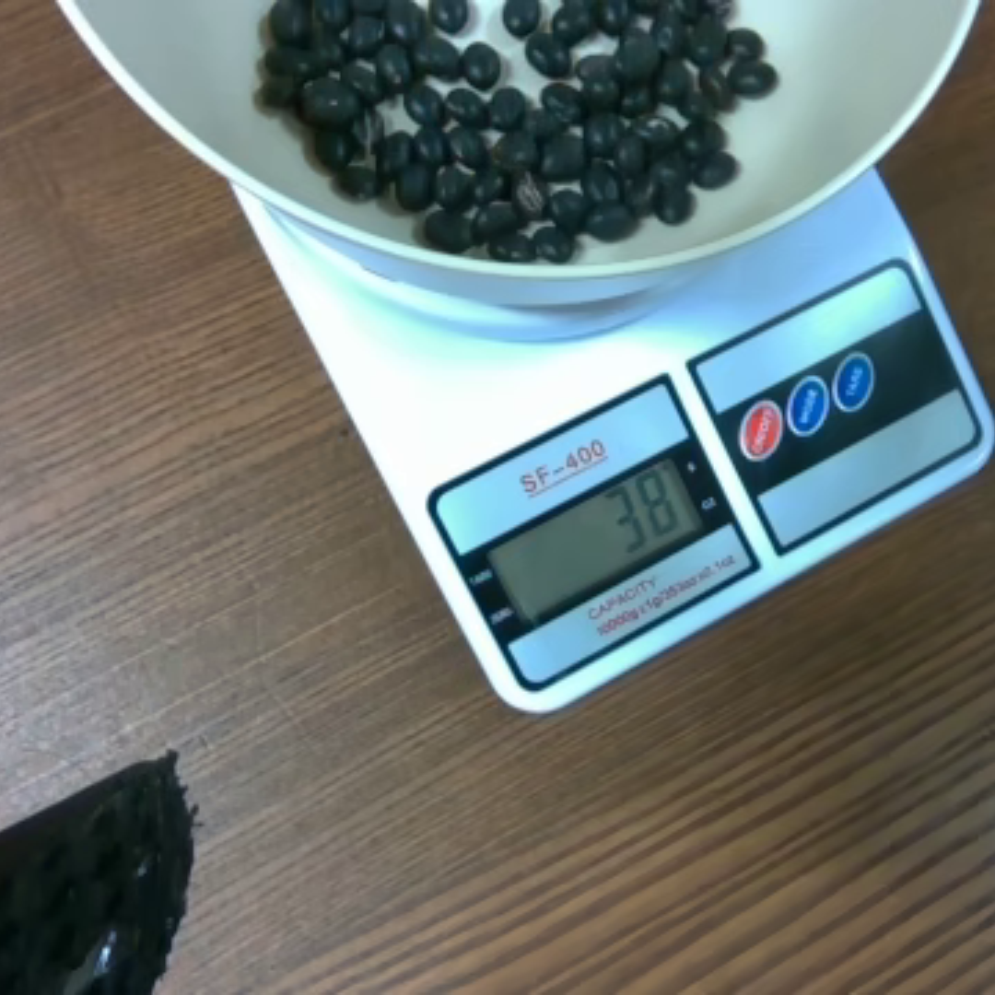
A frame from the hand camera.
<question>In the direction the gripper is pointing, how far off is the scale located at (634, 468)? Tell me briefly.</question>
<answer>Roughly 13.5 centimetres.</answer>
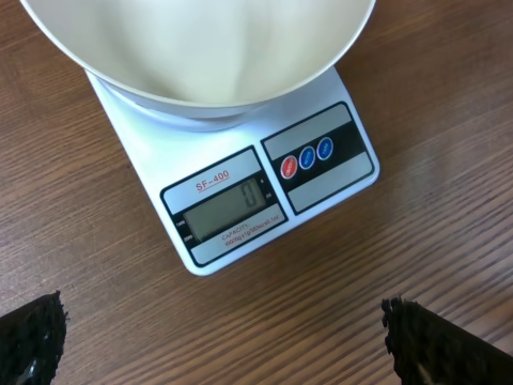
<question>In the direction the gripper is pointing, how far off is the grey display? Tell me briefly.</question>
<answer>Roughly 12.2 centimetres.</answer>
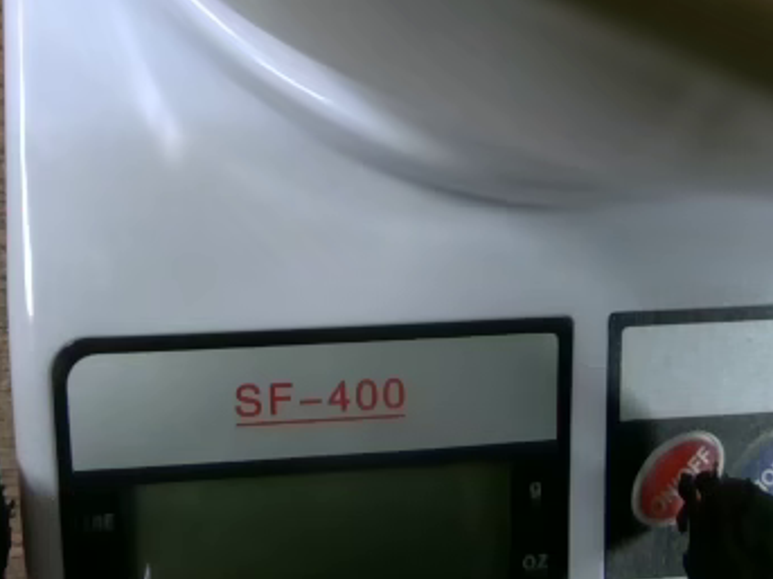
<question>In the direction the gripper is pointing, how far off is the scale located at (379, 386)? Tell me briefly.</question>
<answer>Roughly 0.8 centimetres.</answer>
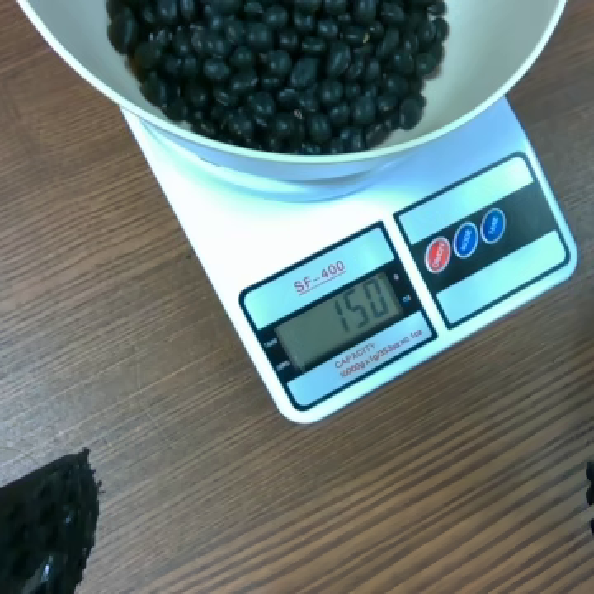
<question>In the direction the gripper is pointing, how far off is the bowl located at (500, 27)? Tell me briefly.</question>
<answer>Roughly 13.7 centimetres.</answer>
